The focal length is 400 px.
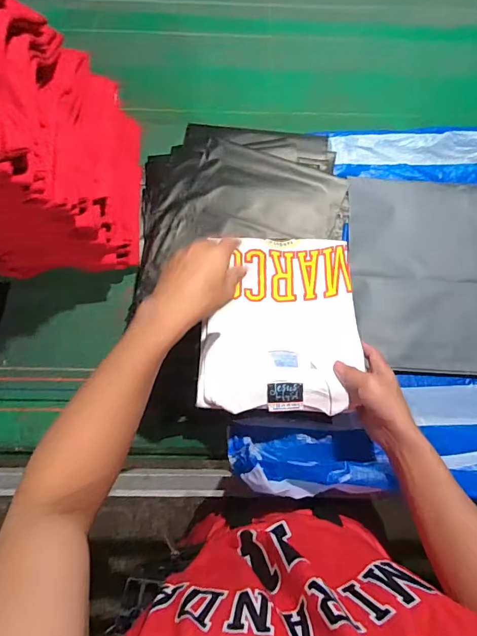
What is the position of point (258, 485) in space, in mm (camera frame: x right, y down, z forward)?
(25, 210, 503)

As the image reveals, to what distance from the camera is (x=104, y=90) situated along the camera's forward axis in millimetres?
604

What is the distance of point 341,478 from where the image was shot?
1.696 feet

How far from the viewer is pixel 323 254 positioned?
64.5 cm

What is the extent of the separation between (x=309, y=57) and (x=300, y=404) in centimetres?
65.7

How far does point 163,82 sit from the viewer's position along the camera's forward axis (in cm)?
78.4

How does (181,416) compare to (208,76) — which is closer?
(181,416)

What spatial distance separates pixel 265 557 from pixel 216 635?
0.153 m

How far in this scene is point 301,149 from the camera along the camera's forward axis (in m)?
0.711

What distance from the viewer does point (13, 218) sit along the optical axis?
50.5cm

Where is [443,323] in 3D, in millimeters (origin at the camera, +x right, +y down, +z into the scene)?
(338, 9, 647)

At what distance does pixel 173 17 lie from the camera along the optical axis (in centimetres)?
76.6

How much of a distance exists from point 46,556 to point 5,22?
46.5 centimetres

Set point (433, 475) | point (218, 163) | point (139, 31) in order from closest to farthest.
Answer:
point (433, 475) < point (218, 163) < point (139, 31)

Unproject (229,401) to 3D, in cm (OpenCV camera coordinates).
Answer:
(-1.1, 11.3, 54.4)

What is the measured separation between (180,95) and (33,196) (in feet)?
1.575

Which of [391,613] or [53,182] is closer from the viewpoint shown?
[391,613]

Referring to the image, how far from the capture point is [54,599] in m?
0.281

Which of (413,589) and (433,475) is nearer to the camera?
(413,589)

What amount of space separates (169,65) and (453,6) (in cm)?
62.4

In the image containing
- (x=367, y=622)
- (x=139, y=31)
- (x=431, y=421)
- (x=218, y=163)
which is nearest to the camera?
(x=367, y=622)

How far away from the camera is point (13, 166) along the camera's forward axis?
40.9cm

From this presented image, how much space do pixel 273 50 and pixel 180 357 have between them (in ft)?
2.006
